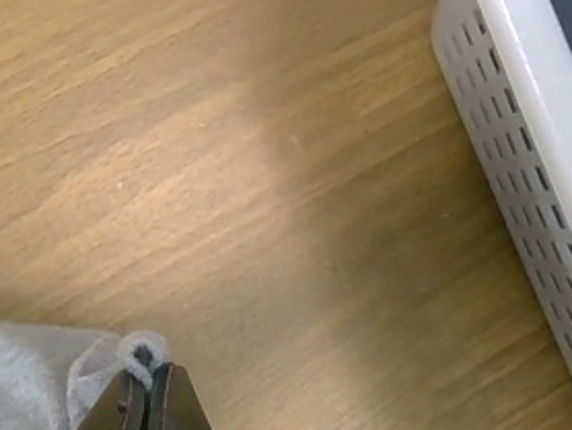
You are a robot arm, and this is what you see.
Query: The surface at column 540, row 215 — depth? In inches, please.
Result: 9.1 inches
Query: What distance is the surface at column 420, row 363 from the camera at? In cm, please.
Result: 26.9 centimetres
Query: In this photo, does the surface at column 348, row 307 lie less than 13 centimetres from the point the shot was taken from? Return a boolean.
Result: False
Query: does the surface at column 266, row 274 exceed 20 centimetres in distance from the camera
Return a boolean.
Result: True
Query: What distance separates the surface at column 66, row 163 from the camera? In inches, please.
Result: 9.8 inches
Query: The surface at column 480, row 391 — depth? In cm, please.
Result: 27.3 centimetres
